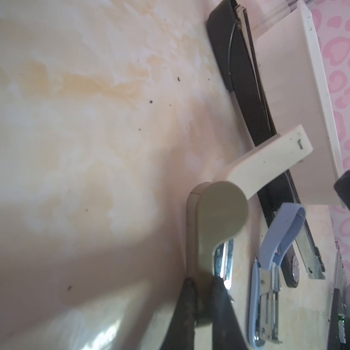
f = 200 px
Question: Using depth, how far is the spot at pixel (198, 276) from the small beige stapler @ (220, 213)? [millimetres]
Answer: It's about 28 mm.

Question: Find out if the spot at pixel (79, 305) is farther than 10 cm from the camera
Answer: no

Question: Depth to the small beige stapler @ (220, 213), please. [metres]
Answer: Roughly 0.090 m.

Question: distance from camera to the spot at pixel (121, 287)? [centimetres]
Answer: Roughly 8.9 cm.

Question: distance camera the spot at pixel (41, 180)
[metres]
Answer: Roughly 0.076 m.

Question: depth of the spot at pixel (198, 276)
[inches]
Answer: Estimated at 3.5 in.

